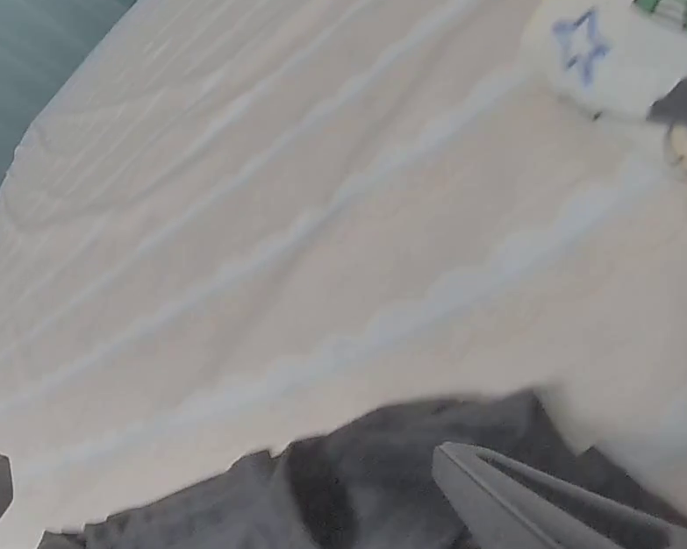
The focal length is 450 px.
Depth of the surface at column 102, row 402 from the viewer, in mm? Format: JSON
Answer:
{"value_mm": 282}
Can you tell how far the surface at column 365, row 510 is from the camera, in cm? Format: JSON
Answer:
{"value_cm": 14.2}
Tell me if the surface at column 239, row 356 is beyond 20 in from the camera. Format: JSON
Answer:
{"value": false}
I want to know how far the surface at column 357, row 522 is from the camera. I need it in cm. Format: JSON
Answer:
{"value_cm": 14.1}
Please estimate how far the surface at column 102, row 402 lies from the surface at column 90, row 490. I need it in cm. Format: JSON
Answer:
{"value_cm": 6.2}
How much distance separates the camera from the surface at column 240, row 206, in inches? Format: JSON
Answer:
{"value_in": 11.2}
